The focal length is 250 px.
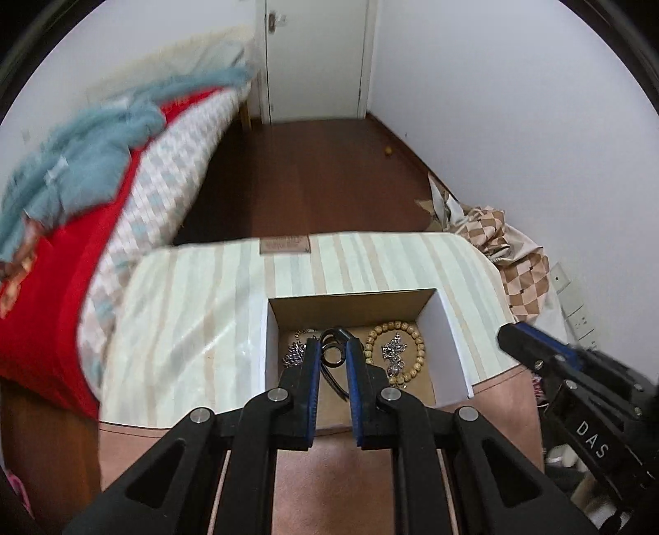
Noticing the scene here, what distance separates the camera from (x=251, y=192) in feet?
3.87

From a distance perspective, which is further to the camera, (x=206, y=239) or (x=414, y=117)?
(x=414, y=117)

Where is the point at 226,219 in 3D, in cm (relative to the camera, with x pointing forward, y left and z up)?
(105.2, 47.3, 26.9)

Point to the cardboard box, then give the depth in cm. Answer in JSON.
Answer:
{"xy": [354, 304], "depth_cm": 25.2}

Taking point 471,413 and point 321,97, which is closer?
point 471,413

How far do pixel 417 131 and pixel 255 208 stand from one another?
1.07 m

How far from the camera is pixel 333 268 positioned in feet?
1.12

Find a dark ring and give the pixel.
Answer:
(333, 357)

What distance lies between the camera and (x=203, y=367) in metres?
0.25

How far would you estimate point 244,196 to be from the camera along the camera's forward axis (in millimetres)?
1157

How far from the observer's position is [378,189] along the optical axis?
1242mm

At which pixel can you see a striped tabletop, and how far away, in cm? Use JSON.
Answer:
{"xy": [197, 321], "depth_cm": 27.8}

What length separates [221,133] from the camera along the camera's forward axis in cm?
82.3

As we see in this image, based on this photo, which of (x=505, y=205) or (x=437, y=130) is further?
(x=437, y=130)

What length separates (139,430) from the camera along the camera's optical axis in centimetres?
18.8

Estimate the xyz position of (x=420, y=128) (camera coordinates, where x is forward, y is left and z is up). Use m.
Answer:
(1.258, -0.535, 0.909)

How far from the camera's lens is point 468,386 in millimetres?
184

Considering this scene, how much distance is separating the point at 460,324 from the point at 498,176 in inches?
33.21

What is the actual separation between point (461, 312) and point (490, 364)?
8.2 cm

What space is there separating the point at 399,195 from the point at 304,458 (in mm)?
1250
